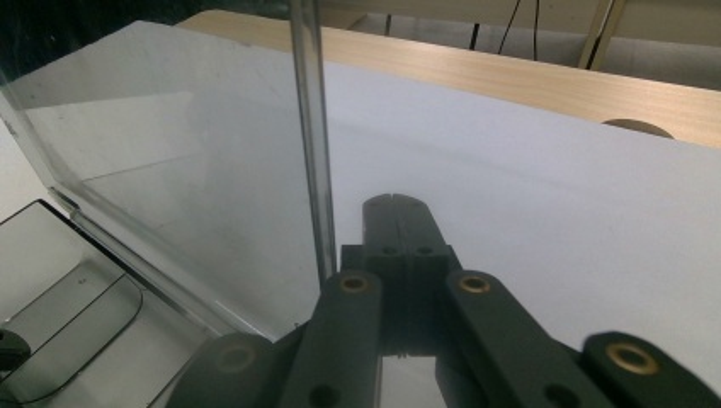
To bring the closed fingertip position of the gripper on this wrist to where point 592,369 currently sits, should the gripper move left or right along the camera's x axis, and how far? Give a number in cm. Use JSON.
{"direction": "right", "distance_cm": 2.5}

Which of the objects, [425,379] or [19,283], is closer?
[425,379]

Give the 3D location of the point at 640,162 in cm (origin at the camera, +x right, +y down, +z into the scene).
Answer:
(15.7, -2.3, 20.6)

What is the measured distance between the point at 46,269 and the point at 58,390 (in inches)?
2.66

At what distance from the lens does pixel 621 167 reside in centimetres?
20.5

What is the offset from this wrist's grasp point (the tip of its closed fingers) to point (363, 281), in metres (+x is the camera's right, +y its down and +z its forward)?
(-0.008, 0.008, -0.044)

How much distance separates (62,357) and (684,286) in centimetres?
27.7

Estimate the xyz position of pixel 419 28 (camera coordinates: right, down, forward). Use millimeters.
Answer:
(294, -870, 1827)

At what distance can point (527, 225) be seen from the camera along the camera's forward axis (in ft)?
0.614

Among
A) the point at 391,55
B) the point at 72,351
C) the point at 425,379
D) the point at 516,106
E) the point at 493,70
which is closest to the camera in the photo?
the point at 425,379

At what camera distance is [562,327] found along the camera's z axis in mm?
151

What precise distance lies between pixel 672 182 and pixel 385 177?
0.153 meters

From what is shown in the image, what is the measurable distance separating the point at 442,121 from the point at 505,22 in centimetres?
122.6

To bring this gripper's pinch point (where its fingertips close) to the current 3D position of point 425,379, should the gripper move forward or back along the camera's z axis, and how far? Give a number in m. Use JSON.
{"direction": "forward", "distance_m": 0.032}

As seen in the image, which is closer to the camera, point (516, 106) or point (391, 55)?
point (516, 106)

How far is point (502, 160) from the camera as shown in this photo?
0.220m

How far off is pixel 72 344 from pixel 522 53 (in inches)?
67.24

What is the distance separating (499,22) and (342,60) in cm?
112.3

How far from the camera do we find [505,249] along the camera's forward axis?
0.588ft

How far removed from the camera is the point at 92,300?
188 mm

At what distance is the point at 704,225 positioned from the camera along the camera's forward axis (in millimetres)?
174

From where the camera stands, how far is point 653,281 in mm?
159

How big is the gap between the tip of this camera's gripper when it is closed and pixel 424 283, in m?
0.037

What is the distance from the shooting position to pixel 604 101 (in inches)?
11.11

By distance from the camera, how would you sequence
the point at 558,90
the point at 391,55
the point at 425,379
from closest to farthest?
the point at 425,379
the point at 558,90
the point at 391,55

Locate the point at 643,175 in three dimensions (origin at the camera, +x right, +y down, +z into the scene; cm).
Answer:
(15.4, -1.5, 19.9)

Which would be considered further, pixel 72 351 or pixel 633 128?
pixel 633 128
